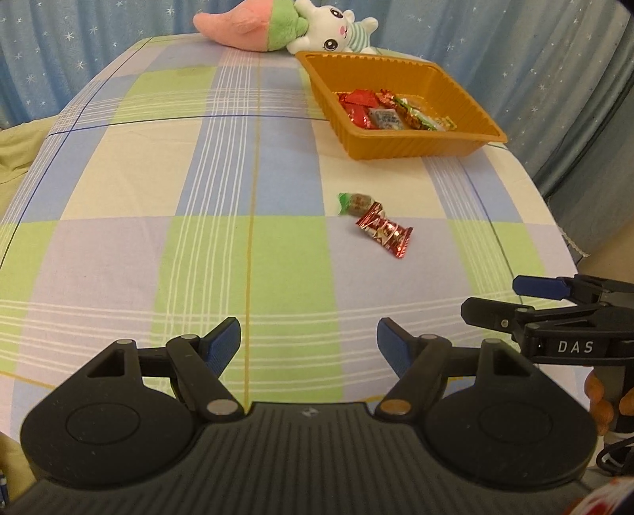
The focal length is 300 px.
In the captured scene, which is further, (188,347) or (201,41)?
(201,41)

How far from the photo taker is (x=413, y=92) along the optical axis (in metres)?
0.458

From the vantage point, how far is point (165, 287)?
228mm

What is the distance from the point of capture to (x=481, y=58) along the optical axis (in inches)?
27.87

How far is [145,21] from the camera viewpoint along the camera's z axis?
0.531 meters

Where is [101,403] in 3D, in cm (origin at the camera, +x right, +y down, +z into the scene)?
(-5.0, 3.7, 5.1)

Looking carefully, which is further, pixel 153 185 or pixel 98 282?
pixel 153 185

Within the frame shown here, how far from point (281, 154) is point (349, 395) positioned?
0.264 m

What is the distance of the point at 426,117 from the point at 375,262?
26.4 cm

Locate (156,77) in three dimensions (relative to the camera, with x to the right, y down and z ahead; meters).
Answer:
(-0.273, -0.309, 0.408)

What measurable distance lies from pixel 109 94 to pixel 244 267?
424mm

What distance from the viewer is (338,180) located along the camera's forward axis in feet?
1.060

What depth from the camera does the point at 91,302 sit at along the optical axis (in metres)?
0.206

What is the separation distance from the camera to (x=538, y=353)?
0.361ft

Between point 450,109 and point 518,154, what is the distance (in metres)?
0.980

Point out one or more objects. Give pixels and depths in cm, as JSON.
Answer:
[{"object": "checked tablecloth", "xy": [131, 254], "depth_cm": 23.8}]

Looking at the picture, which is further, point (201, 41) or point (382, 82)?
point (201, 41)

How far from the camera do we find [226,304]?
0.752 ft
